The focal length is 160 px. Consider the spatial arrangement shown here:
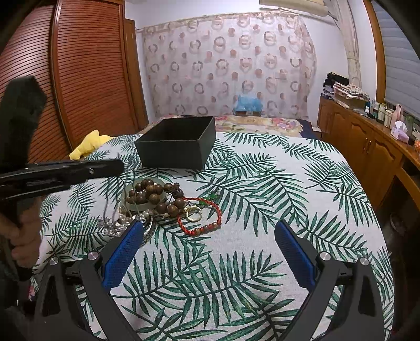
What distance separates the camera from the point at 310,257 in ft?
0.207

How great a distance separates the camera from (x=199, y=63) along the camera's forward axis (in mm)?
1702

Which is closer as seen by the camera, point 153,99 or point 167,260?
point 167,260

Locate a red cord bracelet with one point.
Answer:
[199, 219]

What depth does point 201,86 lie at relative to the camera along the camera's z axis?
188.6 cm

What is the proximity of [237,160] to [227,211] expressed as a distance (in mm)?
118

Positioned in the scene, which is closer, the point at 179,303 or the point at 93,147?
the point at 179,303

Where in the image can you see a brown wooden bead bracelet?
(152, 190)

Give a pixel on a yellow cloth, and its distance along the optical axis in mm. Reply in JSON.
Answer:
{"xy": [89, 147], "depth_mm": 616}

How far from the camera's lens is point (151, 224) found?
18.7 centimetres

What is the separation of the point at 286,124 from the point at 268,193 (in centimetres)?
125.6

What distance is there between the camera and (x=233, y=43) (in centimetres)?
146.6

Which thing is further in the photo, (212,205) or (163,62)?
(163,62)

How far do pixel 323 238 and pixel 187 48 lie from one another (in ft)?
7.550

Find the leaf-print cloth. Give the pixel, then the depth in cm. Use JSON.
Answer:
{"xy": [262, 196], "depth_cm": 21.4}

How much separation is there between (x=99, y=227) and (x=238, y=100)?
6.878 ft

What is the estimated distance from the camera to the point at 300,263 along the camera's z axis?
6.7cm

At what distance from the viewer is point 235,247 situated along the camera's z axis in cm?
16.1

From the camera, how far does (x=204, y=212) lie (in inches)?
8.07

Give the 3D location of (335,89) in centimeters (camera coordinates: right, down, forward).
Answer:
(133.4, -92.9, 112.4)

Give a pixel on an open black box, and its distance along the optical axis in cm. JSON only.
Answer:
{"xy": [173, 155], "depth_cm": 27.1}

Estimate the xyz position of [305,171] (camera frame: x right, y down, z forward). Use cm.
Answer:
(16.8, -1.0, 24.8)
